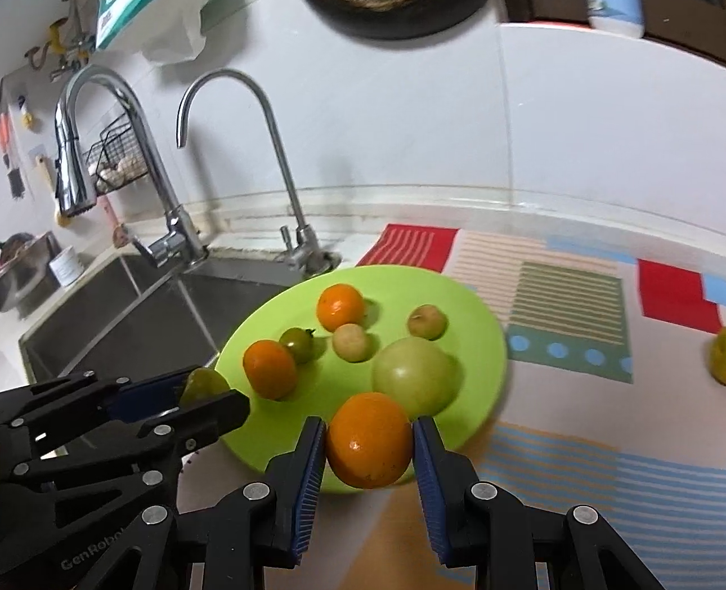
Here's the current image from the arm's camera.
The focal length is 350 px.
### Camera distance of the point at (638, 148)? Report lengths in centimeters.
24.3 cm

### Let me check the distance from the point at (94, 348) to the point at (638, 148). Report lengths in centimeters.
75.7 cm

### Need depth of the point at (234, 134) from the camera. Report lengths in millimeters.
483 mm

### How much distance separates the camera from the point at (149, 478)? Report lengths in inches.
3.2 in

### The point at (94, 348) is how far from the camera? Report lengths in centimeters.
42.4 cm

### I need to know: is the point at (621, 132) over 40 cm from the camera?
no

